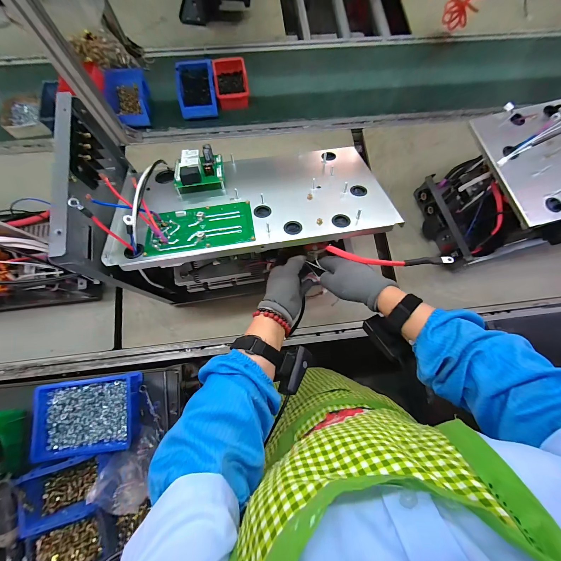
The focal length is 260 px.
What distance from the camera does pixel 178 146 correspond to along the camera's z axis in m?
0.788

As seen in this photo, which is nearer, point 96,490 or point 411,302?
point 411,302

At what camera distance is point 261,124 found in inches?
31.72

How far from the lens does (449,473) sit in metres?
0.190

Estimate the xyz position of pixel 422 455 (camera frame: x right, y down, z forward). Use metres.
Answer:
(0.116, 0.143, 0.209)

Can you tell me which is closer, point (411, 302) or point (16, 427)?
point (411, 302)

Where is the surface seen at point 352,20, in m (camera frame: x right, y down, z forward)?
(0.311, -1.130, 1.112)

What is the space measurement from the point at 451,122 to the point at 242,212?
0.791 meters

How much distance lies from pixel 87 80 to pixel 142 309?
0.553m

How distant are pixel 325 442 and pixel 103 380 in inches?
22.27

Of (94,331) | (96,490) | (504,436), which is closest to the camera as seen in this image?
(504,436)

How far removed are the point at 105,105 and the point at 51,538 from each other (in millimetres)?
961

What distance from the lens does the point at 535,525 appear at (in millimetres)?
149

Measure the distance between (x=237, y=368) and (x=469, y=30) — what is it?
4.632 ft

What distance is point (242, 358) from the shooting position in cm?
34.4

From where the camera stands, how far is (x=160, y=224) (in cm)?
42.4

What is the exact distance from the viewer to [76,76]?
57.0 cm

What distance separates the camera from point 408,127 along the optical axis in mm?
817

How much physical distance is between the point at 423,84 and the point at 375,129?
0.849ft

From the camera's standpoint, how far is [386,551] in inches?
5.94

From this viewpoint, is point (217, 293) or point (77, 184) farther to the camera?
point (217, 293)

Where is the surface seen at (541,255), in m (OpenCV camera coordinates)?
(0.715, -0.067, 0.701)

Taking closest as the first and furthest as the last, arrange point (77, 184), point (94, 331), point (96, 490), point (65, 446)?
point (77, 184) → point (96, 490) → point (65, 446) → point (94, 331)
